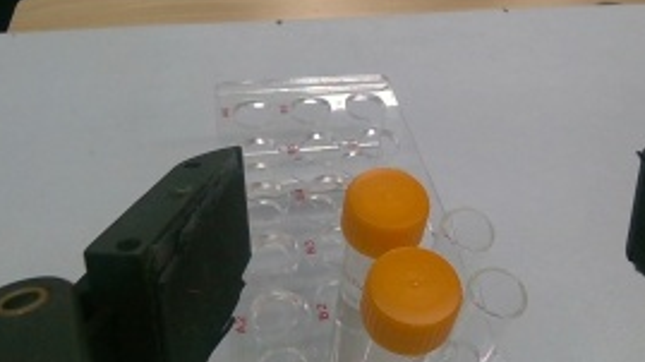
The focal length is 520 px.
Input: need width of the round orange cap near (x=413, y=296)
Tell me briefly.
Output: I'd put it at 0.8 inches.
Input: What's the distance to the round orange cap near (x=413, y=296) from the camera position? Tell me briefly.
Output: The depth is 4.3 inches.
